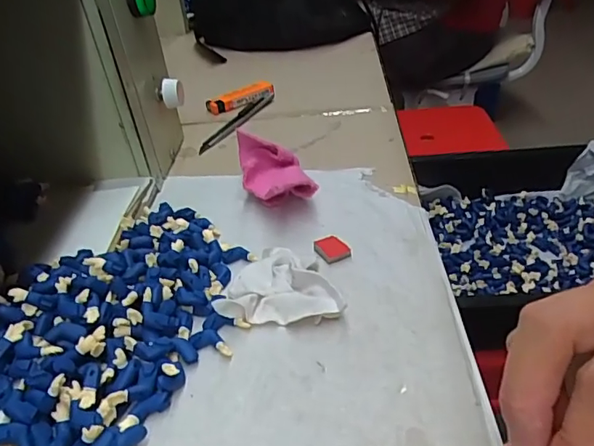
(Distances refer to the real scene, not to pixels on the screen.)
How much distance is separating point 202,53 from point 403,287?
550 mm

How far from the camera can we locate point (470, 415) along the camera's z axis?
0.820 ft

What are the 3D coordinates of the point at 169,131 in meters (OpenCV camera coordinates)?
(-0.121, -0.087, 0.488)

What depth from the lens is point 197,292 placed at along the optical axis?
31.9 centimetres

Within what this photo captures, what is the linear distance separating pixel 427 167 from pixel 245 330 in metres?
0.50

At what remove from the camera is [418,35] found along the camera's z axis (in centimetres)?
112.0

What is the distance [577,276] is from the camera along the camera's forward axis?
62.1cm

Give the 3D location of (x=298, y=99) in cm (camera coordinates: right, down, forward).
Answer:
(0.3, -18.9, 79.0)

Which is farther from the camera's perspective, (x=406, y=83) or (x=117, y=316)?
(x=406, y=83)

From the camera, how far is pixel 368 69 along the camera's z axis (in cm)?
71.6

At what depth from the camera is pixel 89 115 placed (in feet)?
1.35

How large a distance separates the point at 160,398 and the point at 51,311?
8.4 cm

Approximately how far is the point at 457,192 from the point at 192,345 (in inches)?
22.15

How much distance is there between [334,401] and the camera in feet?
0.87

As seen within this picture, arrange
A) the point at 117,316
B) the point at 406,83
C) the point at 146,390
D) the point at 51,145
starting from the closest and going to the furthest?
the point at 146,390, the point at 117,316, the point at 51,145, the point at 406,83

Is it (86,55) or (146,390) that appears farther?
(86,55)

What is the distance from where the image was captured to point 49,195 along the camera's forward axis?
42.1 cm

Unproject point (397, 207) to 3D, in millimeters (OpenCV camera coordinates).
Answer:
(77, -12, 392)

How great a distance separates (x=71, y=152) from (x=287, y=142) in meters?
0.22

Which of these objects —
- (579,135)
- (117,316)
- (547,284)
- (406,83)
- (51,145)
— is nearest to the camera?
(117,316)

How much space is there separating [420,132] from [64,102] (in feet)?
2.45

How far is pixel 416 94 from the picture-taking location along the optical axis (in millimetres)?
1199

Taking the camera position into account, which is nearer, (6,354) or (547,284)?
(6,354)
